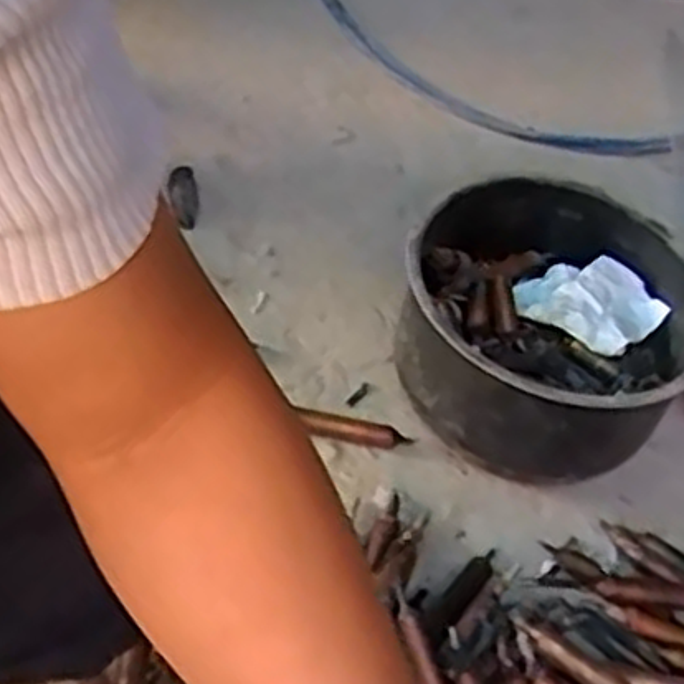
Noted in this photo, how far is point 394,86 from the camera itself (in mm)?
1106

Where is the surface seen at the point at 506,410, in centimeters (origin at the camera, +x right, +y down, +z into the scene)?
(11.4, 4.6, 74.9)

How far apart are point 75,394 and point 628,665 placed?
0.551 m

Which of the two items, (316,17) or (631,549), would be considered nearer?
(631,549)

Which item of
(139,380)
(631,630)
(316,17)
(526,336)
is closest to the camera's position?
(139,380)

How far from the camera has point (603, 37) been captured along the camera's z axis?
4.078ft

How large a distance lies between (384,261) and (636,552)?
33.3cm

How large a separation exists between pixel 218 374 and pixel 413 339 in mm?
462

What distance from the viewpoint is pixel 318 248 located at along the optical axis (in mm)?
996

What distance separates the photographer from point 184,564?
0.340 meters

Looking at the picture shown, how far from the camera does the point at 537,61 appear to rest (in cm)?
119.8

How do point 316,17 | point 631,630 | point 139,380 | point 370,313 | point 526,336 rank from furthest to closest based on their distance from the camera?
point 316,17 > point 370,313 > point 526,336 > point 631,630 > point 139,380

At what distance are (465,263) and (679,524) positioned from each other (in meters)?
0.260

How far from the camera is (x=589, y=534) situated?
815 millimetres

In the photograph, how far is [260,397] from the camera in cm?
34.9

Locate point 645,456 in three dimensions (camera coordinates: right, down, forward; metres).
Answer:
(0.242, 0.090, 0.872)

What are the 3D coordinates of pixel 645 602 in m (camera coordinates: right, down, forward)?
(0.211, 0.180, 0.771)

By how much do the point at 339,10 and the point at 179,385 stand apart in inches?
36.27

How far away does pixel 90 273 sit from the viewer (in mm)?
270

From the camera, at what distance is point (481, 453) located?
807 millimetres

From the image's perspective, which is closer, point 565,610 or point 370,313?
point 565,610

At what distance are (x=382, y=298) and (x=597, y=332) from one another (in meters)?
0.197

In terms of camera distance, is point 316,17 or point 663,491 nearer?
point 663,491
